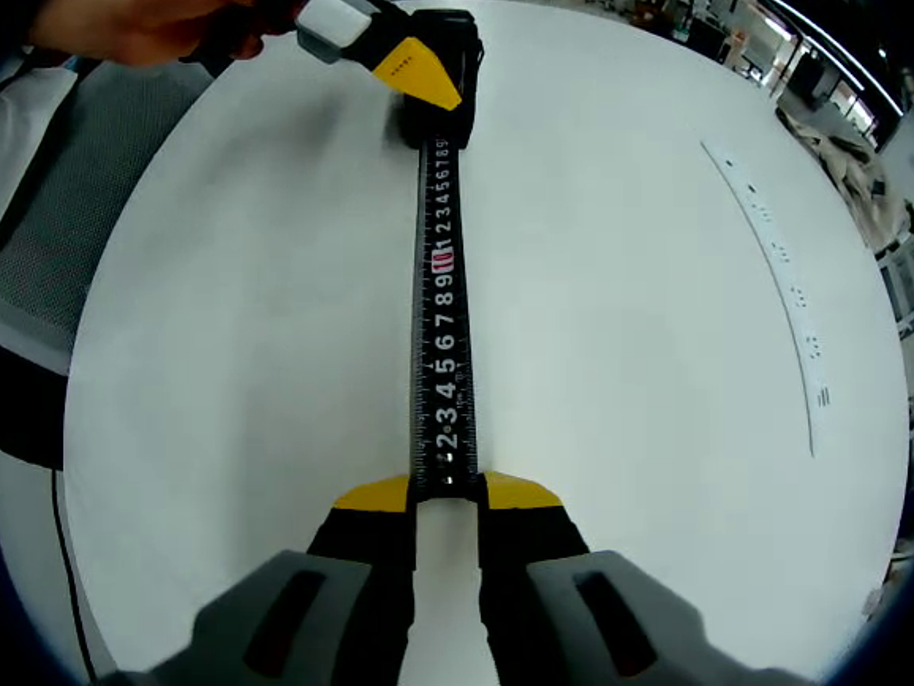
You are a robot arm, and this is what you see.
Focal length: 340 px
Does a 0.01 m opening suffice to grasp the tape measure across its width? no
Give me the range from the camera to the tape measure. 0.110 m
